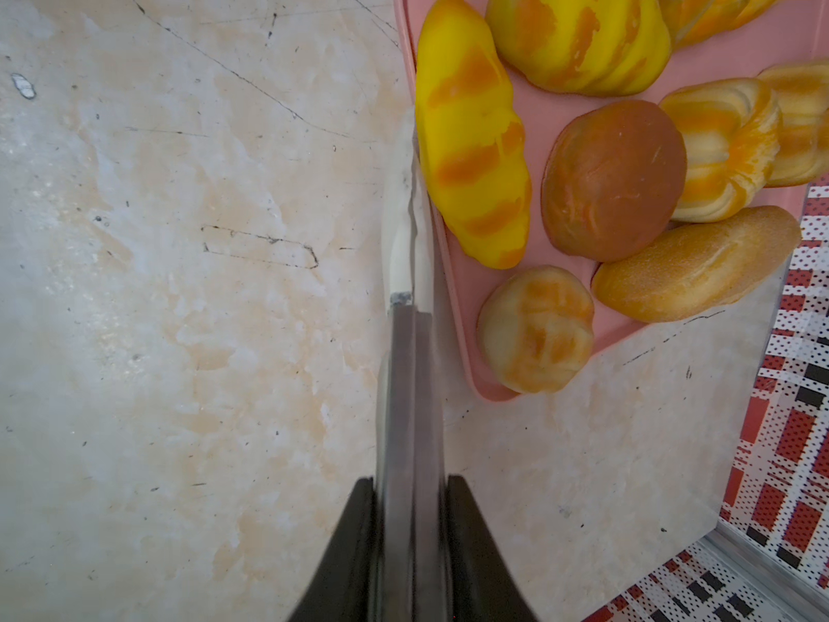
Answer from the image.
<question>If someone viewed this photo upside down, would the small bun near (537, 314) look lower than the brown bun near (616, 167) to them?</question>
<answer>no</answer>
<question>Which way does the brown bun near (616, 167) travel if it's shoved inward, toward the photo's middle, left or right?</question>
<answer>left</answer>
